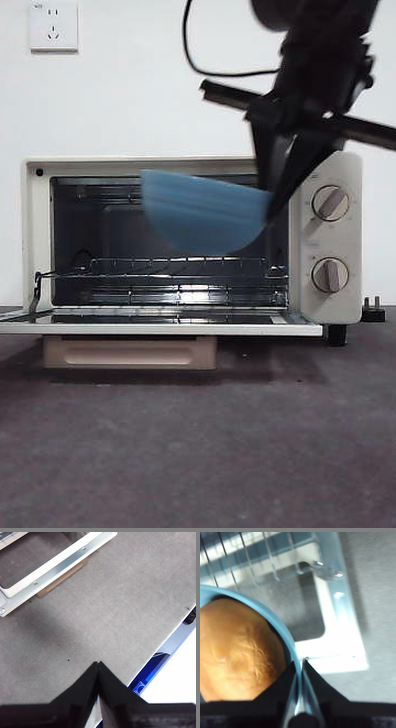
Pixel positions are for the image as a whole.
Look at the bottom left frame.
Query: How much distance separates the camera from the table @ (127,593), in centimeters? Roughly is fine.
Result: 40 centimeters
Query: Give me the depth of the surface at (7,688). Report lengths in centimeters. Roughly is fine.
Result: 33 centimeters
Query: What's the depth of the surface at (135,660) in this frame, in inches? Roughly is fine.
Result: 14 inches
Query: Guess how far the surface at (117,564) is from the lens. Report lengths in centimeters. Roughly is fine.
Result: 43 centimeters
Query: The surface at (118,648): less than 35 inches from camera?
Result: Yes
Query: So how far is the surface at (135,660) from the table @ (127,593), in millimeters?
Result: 146 millimeters
